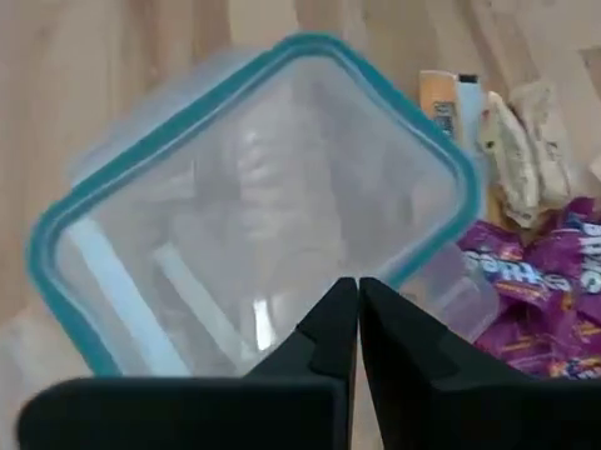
For the spot at pixel 184,40 versus the spot at pixel 331,320, closer to the camera is the spot at pixel 331,320.
The distance between the lens and the spot at pixel 139,71 is 0.298 m.
The spot at pixel 526,251 and the spot at pixel 596,180 sit about 0.076 m from each other.
The spot at pixel 526,251 lies at roughly 0.223 m from the camera.
From the lens, the spot at pixel 493,226 is about 0.229 m away.
The estimated distance from the spot at pixel 493,226 to the spot at pixel 139,71 is 0.263 m.
